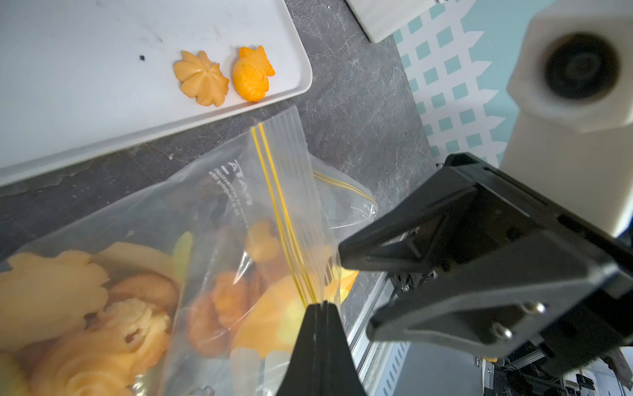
Operator: Operator check: the white tray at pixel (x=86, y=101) left or right of TCP? Tell me briefly.
Robot: For the white tray, it's left.
Operator: Distance the end effector must still advance to draw level with the white tray? I need it in millimetres. Tell me briefly.
Robot: Around 87 mm forward.
Operator: Teleop question: on the wrist feed, do I drive up or down to aim at the white tray? Tell me briefly.
Robot: Up, toward the white tray.
